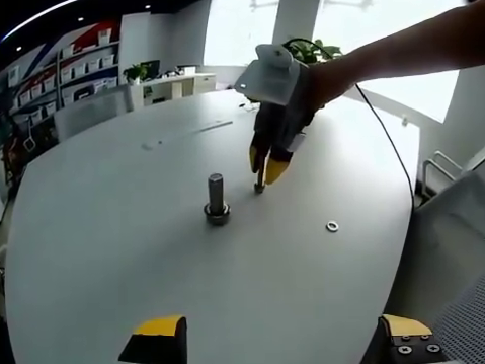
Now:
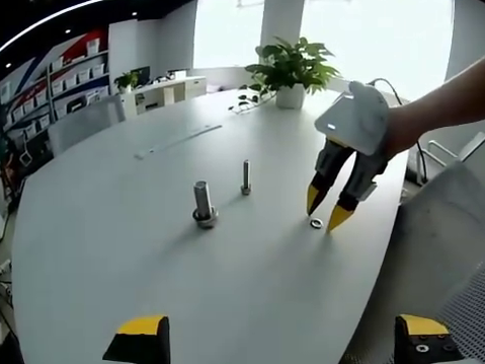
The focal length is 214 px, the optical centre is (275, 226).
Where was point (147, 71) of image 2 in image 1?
[157, 65]
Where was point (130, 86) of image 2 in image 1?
[138, 79]
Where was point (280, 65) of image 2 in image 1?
hidden
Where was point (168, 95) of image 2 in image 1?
[176, 90]
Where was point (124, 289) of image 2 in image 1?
[125, 284]
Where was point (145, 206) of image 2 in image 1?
[152, 197]
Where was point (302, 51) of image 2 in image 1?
[316, 53]
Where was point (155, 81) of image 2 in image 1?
[164, 75]
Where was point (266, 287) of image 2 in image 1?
[282, 290]
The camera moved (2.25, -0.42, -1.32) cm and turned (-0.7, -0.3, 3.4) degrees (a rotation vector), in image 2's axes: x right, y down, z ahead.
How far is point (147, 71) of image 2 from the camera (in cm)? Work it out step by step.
In image 1: (157, 65)
Lens distortion: too large to triangulate
Depth by eye ≈ 207.4 cm
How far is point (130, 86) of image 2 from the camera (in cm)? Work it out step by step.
In image 1: (138, 79)
Lens distortion: too large to triangulate
Depth by eye ≈ 178.2 cm
